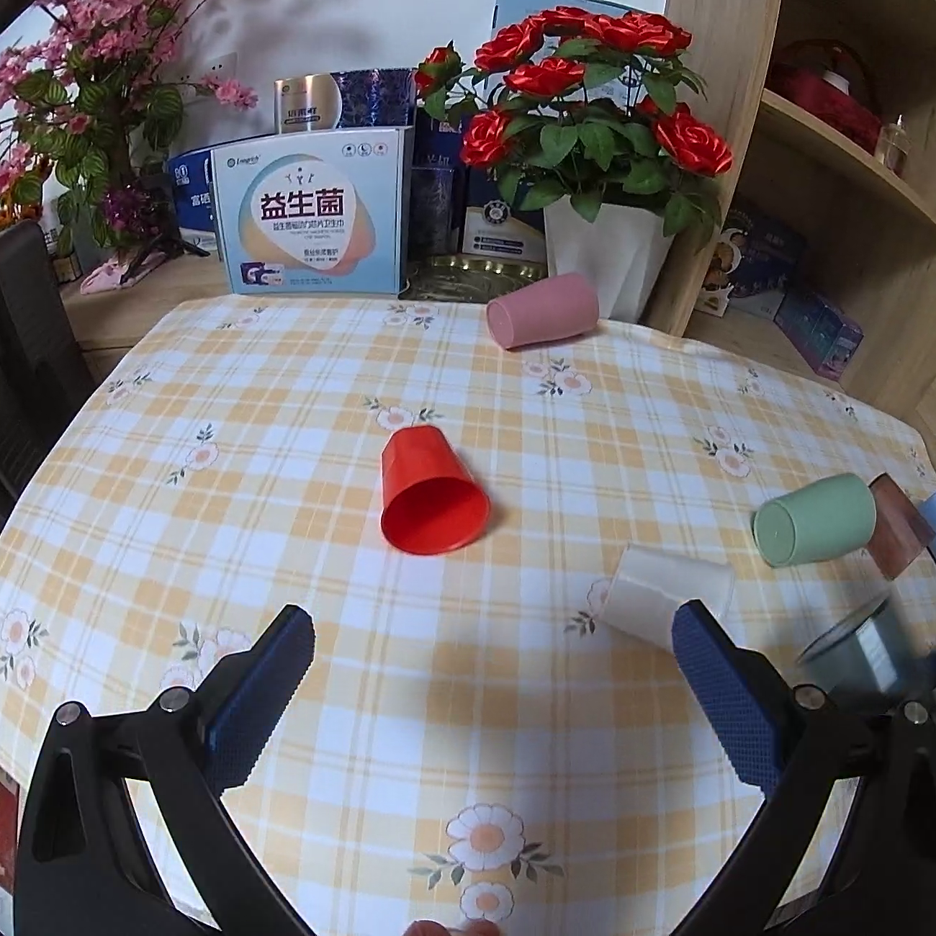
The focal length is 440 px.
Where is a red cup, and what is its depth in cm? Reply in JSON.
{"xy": [435, 508], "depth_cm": 29.4}
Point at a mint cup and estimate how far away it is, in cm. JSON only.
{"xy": [823, 521], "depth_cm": 26.8}
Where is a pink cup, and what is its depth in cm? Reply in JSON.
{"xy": [559, 307], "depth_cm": 42.5}
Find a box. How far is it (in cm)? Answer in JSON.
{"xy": [311, 212], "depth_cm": 46.8}
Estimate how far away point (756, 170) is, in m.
0.565
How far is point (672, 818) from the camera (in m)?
0.177
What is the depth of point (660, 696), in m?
0.228
